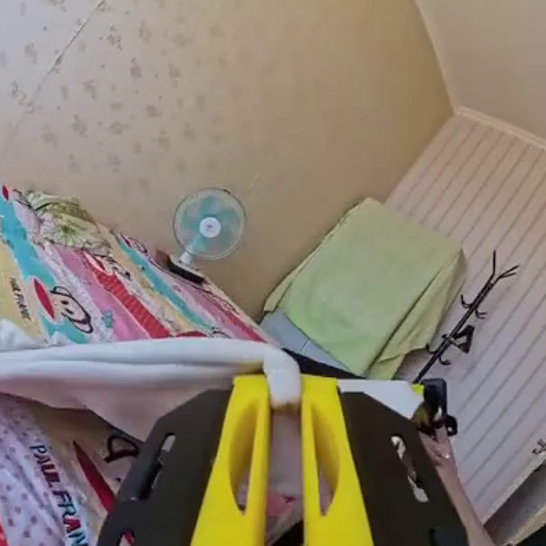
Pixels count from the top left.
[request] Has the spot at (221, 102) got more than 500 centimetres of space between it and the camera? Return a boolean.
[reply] False
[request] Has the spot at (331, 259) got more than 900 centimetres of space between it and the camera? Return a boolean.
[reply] False
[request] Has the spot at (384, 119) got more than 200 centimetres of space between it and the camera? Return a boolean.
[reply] True
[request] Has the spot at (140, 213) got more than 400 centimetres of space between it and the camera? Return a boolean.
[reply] False
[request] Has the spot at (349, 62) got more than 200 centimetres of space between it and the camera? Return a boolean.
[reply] True
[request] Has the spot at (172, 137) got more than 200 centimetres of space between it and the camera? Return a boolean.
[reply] True
